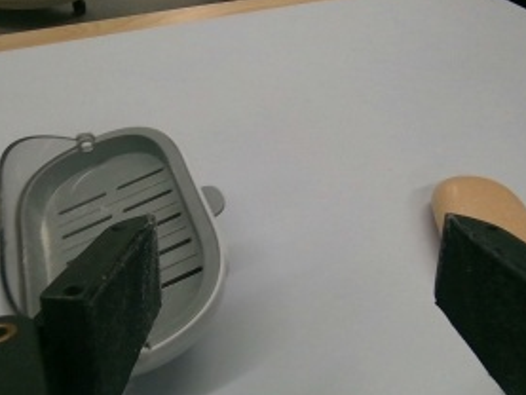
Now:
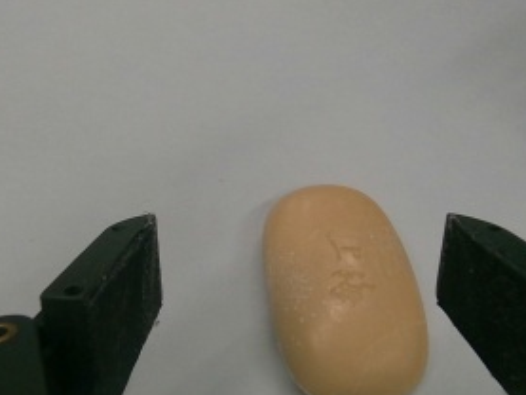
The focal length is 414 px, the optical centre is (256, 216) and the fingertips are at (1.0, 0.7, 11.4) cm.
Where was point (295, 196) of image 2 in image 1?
[449, 182]
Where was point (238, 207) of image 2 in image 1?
[401, 190]
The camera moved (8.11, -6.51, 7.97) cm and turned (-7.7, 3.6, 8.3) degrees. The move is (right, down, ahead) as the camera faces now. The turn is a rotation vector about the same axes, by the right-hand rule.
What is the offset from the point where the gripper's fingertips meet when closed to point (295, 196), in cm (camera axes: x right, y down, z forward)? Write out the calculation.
In image 1: (449, 182)
Lens distortion: small
Without the rotation = (449, 182) rotated by (7.7, -3.6, -8.3) degrees = (412, 101)
Shift in x = 412 − 295 = 117 px
Pixels from centre = 412 − 256 = 156 px
Depth = (focal length × move right − pixels from centre × move ahead) / shift = (414 × 8.11 − 156 × 7.97) / 117 = (3357.54 − 1243.32) / 117 = 2114.22 / 117 = 18.1 cm
Right of the camera = (x − centre x) × depth / focal length = (295 − 256) × 18.1 / 414 = 1.7 cm
Down from the camera = (y − centre y) × depth / focal length = (196 − 216) × 18.1 / 414 = -0.9 cm
Offset = (right, down, depth) − fingertips = (1.7, -0.9, 18.1) − (1.0, 0.7, 11.4) = (0.7, -1.6, 6.7) cm
Is that point where the fingertips would close? no
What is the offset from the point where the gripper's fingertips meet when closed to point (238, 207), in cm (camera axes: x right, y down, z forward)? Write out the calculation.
In image 1: (401, 190)
Lens distortion: small
Without the rotation = (401, 190) rotated by (7.7, -3.6, -8.3) degrees = (366, 116)
Shift in x = 366 − 238 = 128 px
Pixels from centre = 366 − 256 = 110 px
Depth = (focal length × move right − pixels from centre × move ahead) / shift = (414 × 8.11 − 110 × 7.97) / 128 = (3357.54 − 876.7) / 128 = 2480.84 / 128 = 19.4 cm
Right of the camera = (x − centre x) × depth / focal length = (238 − 256) × 19.4 / 414 = -0.8 cm
Down from the camera = (y − centre y) × depth / focal length = (207 − 216) × 19.4 / 414 = -0.4 cm
Offset = (right, down, depth) − fingertips = (-0.8, -0.4, 19.4) − (1.0, 0.7, 11.4) = (-1.8, -1.1, 8.0) cm
Is that point where the fingertips would close? no
